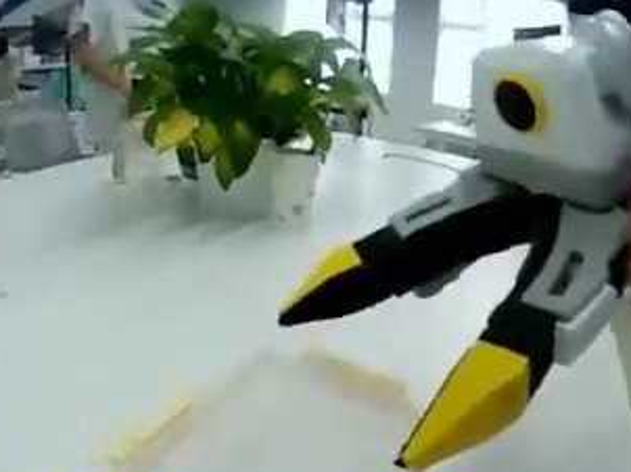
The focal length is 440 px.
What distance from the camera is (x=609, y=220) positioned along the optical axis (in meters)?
0.16

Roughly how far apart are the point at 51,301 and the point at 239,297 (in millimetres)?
194

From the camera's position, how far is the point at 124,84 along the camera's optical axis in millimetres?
1196

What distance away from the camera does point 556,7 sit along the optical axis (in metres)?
4.29

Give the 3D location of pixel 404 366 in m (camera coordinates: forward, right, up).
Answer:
(0.354, 0.076, -0.107)

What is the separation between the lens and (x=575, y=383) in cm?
35.0

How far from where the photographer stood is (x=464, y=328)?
0.43m

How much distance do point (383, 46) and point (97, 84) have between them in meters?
4.97

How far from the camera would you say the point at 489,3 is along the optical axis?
4.73m

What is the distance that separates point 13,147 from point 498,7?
17.623ft

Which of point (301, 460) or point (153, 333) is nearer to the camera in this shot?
point (301, 460)

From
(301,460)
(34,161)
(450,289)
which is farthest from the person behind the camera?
(34,161)

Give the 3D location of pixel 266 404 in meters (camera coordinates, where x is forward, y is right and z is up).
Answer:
(0.294, -0.033, -0.118)

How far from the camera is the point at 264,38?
1.858 ft

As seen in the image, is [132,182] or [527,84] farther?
[132,182]

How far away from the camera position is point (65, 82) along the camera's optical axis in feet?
11.00

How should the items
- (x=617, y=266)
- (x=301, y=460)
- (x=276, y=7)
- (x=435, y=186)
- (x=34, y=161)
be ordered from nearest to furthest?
(x=617, y=266), (x=301, y=460), (x=435, y=186), (x=34, y=161), (x=276, y=7)

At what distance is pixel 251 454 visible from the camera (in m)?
0.25

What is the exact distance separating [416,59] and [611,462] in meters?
5.75

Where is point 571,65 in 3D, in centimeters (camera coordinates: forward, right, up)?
(14.5, 10.2, 6.9)

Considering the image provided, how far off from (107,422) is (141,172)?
0.67m

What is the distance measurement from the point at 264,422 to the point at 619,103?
274 millimetres

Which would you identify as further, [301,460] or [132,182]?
[132,182]
